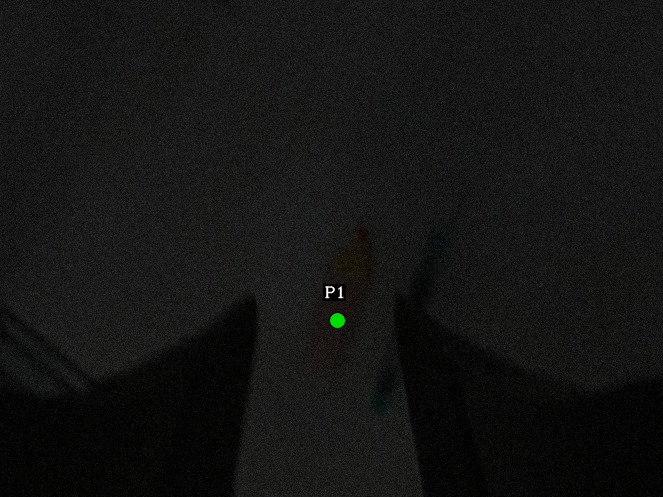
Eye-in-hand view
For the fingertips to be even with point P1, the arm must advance 44 millimeters.
